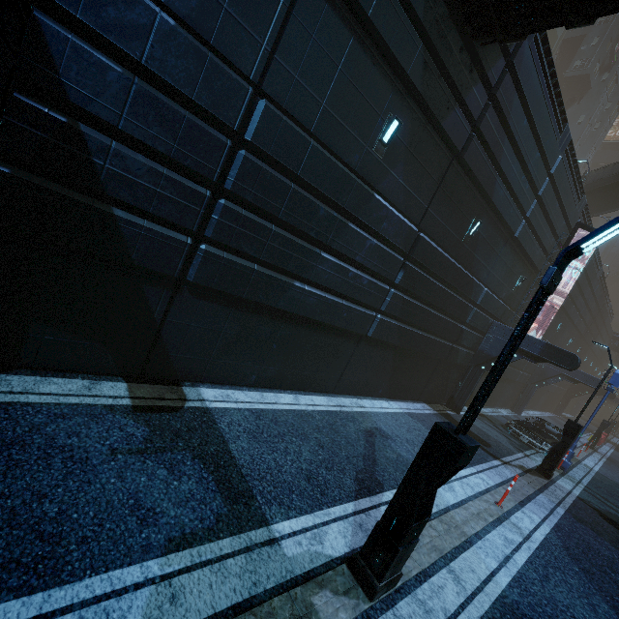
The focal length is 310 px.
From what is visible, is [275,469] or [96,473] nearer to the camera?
[96,473]

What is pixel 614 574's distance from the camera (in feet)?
25.2

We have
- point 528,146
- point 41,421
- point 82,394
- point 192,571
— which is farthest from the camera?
point 528,146

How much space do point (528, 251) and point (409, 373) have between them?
26.9ft

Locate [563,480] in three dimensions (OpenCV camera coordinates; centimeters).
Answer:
(1081, 727, 1317)

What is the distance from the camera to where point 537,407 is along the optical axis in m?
30.8

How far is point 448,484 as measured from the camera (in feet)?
26.8

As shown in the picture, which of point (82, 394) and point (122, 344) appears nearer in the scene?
point (82, 394)

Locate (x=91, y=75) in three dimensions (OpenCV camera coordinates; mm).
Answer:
(-2918, -3125, 4141)

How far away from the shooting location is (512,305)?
1641 centimetres

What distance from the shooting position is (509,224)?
12336 mm

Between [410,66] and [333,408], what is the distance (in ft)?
29.2

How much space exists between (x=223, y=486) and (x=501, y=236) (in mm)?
13525

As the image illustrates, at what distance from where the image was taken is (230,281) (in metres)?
6.46

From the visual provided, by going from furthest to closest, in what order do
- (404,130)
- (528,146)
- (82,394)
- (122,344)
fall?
(528,146)
(404,130)
(122,344)
(82,394)

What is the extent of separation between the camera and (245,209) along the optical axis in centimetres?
625

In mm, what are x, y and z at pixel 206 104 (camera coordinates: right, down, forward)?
(-1665, -3307, 5004)

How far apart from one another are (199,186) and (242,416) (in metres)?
4.75

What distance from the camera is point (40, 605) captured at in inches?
106

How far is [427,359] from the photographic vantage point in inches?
523

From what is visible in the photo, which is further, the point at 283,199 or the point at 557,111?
the point at 557,111

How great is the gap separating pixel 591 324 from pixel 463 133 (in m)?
30.5

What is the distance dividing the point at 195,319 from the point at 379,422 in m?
6.74
